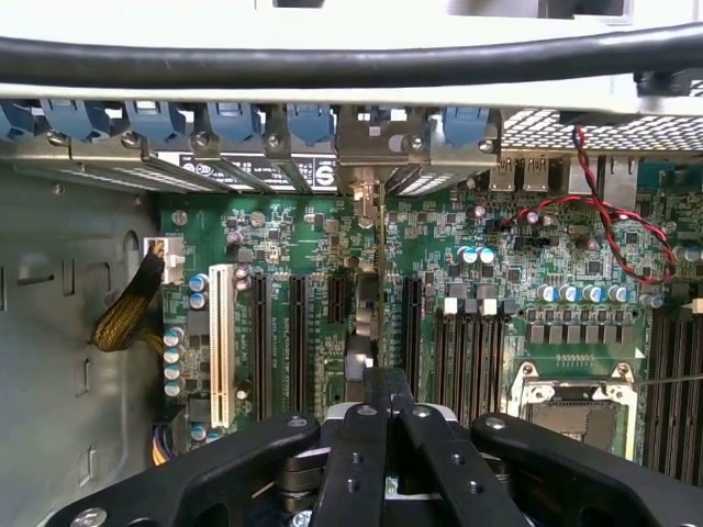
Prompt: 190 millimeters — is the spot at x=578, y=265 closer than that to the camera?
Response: No

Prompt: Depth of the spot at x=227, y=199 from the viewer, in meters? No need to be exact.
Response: 0.23

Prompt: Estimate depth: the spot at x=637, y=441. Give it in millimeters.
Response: 250

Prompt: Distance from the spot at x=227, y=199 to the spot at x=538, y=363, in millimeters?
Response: 195

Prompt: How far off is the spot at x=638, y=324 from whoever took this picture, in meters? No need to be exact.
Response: 0.24

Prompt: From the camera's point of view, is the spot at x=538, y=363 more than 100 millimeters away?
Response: Yes

